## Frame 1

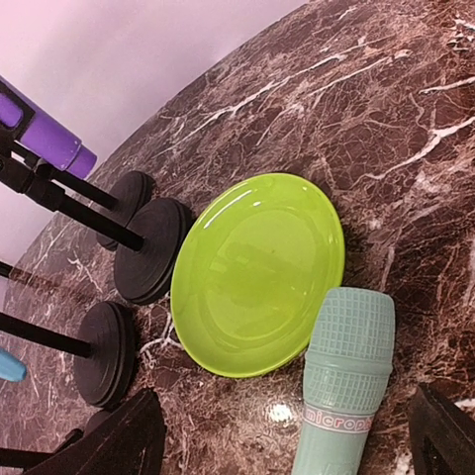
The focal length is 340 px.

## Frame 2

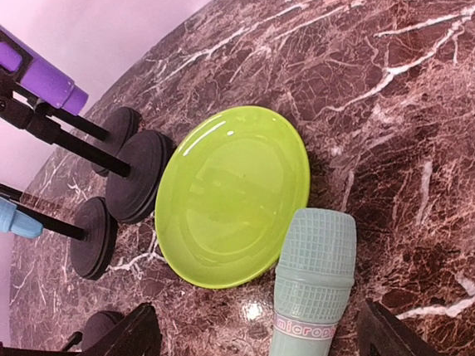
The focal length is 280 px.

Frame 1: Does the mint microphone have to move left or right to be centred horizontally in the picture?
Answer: left
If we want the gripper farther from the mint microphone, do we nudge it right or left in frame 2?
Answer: left
